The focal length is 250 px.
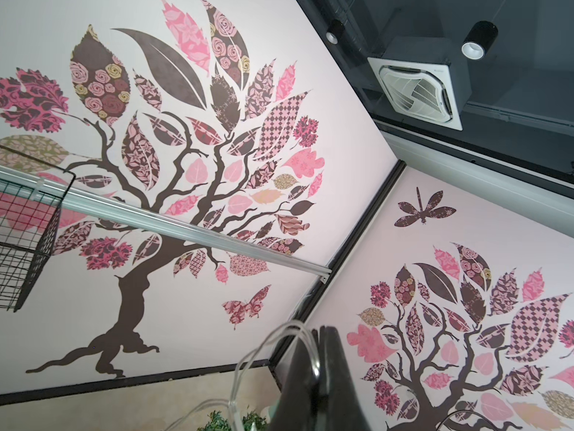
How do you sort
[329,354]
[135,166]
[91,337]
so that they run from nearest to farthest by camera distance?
[329,354], [135,166], [91,337]

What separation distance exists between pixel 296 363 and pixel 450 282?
869 mm

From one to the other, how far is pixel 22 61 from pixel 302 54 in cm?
47.1

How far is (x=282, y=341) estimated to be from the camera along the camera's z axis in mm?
1114

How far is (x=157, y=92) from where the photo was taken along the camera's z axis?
1.537ft

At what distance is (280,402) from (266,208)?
2.245ft

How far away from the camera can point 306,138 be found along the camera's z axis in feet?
2.264

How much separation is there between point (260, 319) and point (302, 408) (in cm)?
99.5

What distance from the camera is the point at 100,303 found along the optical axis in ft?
2.034

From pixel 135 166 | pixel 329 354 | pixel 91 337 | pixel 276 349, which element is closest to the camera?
pixel 329 354

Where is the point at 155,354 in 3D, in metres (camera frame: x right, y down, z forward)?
(-0.372, 0.373, 0.772)

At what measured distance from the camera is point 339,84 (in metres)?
0.656

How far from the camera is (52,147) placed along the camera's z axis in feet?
1.437

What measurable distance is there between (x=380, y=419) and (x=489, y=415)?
310mm

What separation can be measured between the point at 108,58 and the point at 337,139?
0.554m

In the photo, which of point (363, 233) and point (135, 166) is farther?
point (363, 233)

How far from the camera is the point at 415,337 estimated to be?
0.770 metres

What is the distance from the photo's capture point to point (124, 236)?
57.1 cm

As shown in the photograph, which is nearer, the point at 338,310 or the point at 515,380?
the point at 515,380

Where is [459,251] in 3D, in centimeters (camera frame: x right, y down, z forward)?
(56.9, 11.1, 75.4)

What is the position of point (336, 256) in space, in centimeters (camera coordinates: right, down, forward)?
(22.0, 16.3, 104.5)

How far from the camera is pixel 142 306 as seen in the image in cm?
68.5

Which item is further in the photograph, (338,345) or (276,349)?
(276,349)
